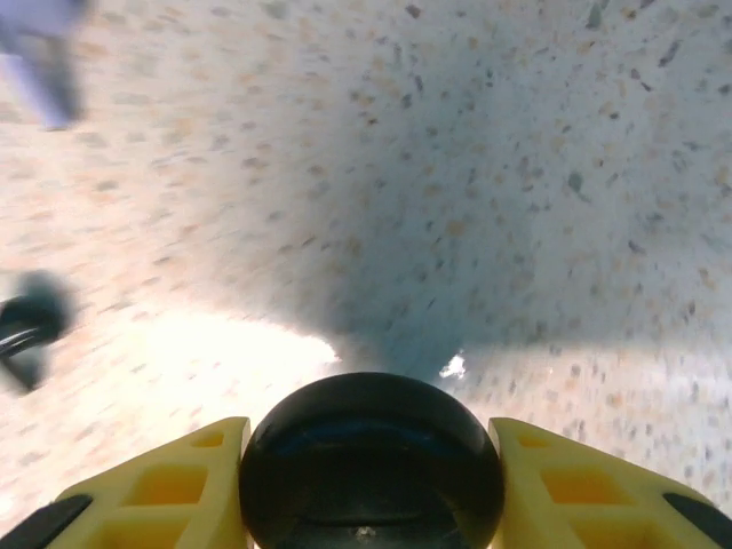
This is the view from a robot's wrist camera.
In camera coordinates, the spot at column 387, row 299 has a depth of 11 cm.
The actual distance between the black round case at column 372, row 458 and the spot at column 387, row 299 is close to 5 cm.
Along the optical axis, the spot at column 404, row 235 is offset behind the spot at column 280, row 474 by 3 cm.
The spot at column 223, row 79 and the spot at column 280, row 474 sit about 8 cm from each other.
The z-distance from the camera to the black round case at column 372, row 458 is 7 cm.
